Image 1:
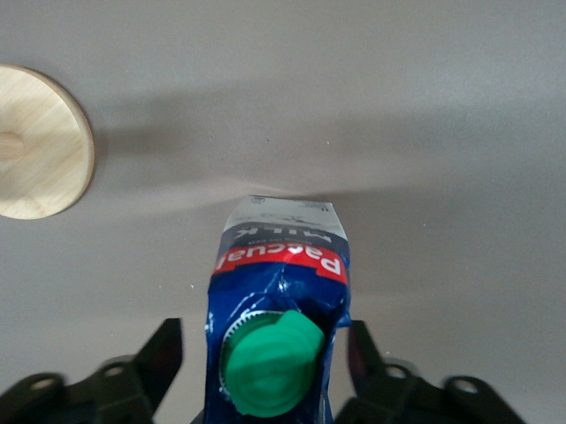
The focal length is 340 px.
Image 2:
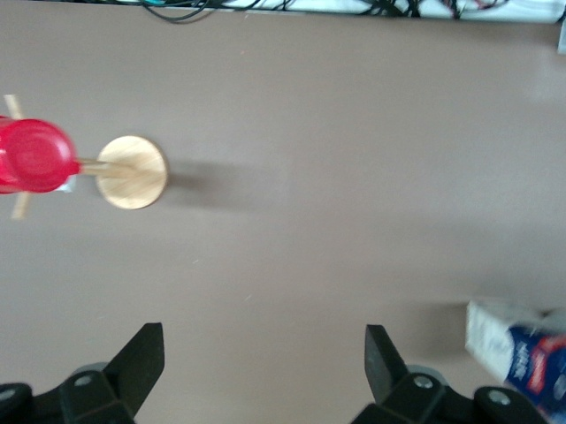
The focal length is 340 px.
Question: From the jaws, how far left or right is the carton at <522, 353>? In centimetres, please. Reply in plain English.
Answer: To line the gripper up with the carton at <522, 353>, it needs to move 29.2 centimetres to the right.

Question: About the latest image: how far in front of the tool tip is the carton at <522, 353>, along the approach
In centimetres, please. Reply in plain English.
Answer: The gripper's remaining advance to be level with the carton at <522, 353> is 23.1 centimetres.

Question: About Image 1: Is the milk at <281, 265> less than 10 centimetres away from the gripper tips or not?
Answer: yes

